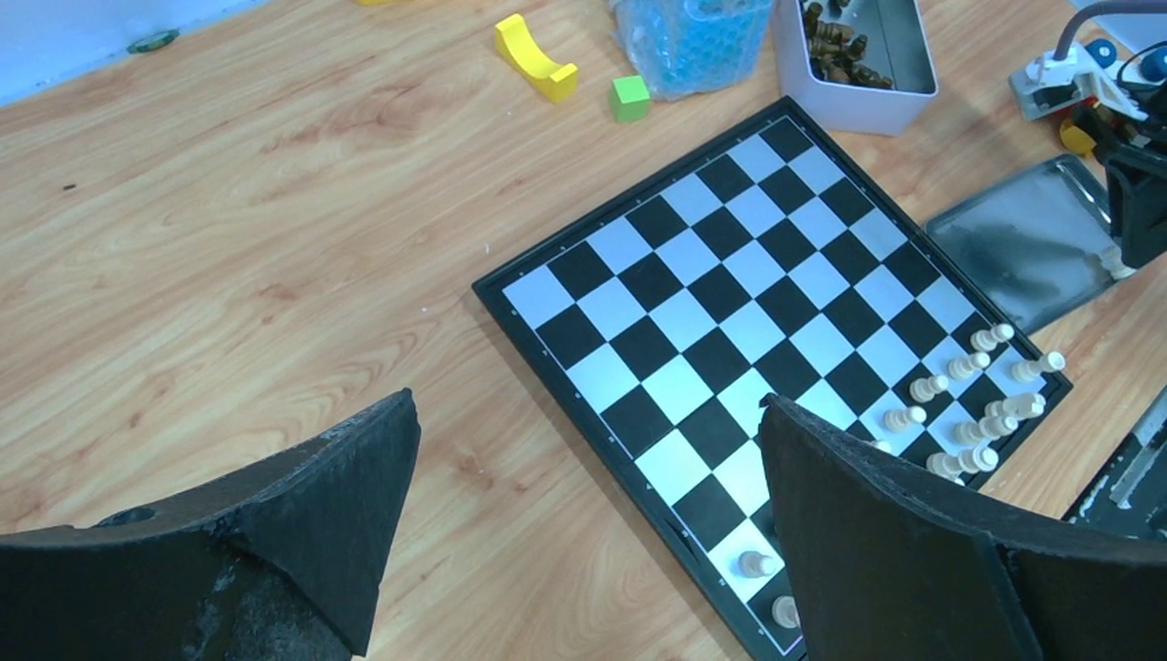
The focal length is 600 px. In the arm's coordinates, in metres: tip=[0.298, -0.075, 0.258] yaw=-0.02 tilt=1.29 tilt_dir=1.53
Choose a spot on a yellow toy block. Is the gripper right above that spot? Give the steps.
Yellow toy block: pixel (552, 76)
Spot straight below the gripper: (555, 513)
Offset right in the image ≈ -0.016 m
Offset up in the image ≈ 0.331 m
Image right, in the arm's axes = (cos(yaw), sin(yaw)) = (cos(-0.02), sin(-0.02)) = (1.000, -0.020)
Image up, in the arm's axes = (-sin(yaw), cos(yaw)) = (0.020, 1.000)
Move = offset right * image right + offset up * image up = -0.016 * (1.000, -0.020) + 0.331 * (0.020, 1.000) = (-0.009, 0.331) m
Goal = tip + move = (0.298, -0.075) + (-0.009, 0.331) = (0.289, 0.256) m
Length of the move = sqrt((-0.009)^2 + 0.331^2) = 0.331 m
Lined up (within 0.02 m)? 0.331 >= 0.02, so no
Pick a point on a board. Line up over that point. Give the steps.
Board: pixel (752, 281)
Spot straight below the gripper: (555, 513)
Offset right in the image ≈ 0.136 m
Offset up in the image ≈ 0.163 m
Image right, in the arm's axes = (cos(yaw), sin(yaw)) = (cos(-0.02), sin(-0.02)) = (1.000, -0.020)
Image up, in the arm's axes = (-sin(yaw), cos(yaw)) = (0.020, 1.000)
Move = offset right * image right + offset up * image up = 0.136 * (1.000, -0.020) + 0.163 * (0.020, 1.000) = (0.139, 0.160) m
Goal = tip + move = (0.298, -0.075) + (0.139, 0.160) = (0.437, 0.085) m
Length of the move = sqrt(0.139^2 + 0.160^2) = 0.212 m
Lined up to begin with (within 0.02 m)? 0.212 >= 0.02, so no
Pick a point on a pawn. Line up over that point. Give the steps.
Pawn: pixel (1052, 364)
Spot straight below the gripper: (555, 513)
Offset right in the image ≈ 0.338 m
Offset up in the image ≈ 0.102 m
Image right, in the arm's axes = (cos(yaw), sin(yaw)) = (cos(-0.02), sin(-0.02)) = (1.000, -0.020)
Image up, in the arm's axes = (-sin(yaw), cos(yaw)) = (0.020, 1.000)
Move = offset right * image right + offset up * image up = 0.338 * (1.000, -0.020) + 0.102 * (0.020, 1.000) = (0.340, 0.095) m
Goal = tip + move = (0.298, -0.075) + (0.340, 0.095) = (0.638, 0.020) m
Length of the move = sqrt(0.340^2 + 0.095^2) = 0.353 m
Lined up to begin with (within 0.02 m)? 0.353 >= 0.02, so no
